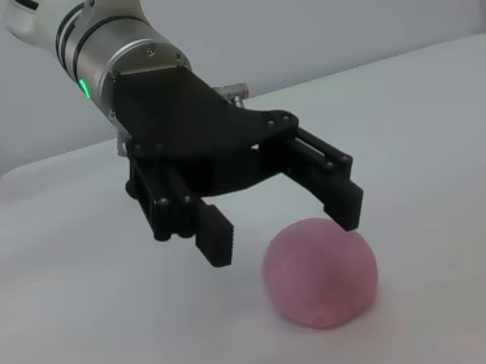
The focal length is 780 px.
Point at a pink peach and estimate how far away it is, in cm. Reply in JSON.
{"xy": [322, 274], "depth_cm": 44.8}
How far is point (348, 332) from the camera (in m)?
0.440
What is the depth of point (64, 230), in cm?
66.7
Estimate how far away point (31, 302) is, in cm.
55.9
